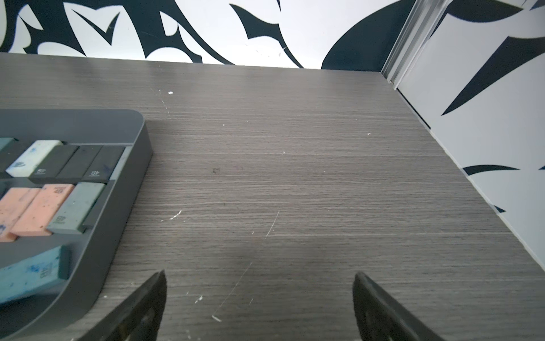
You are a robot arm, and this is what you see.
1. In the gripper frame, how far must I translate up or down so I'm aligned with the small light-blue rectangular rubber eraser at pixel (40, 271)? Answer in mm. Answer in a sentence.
Move 39 mm down.
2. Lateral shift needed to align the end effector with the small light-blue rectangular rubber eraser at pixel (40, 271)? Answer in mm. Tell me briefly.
Something like 169 mm left.
